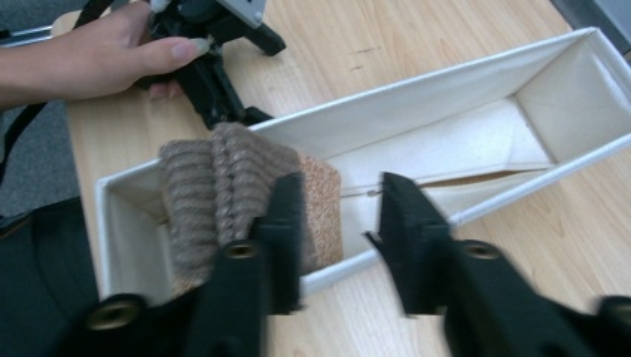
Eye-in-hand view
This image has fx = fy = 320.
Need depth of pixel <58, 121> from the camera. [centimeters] Somewhere near 94 centimeters.
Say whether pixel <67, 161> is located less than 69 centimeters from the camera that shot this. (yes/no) No.
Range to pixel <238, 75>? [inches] I'd say 14 inches.
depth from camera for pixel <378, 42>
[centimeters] The camera is 38 centimeters from pixel <378, 42>.
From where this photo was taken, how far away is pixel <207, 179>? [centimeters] Maybe 18 centimeters.
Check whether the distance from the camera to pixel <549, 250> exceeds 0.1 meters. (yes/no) Yes.
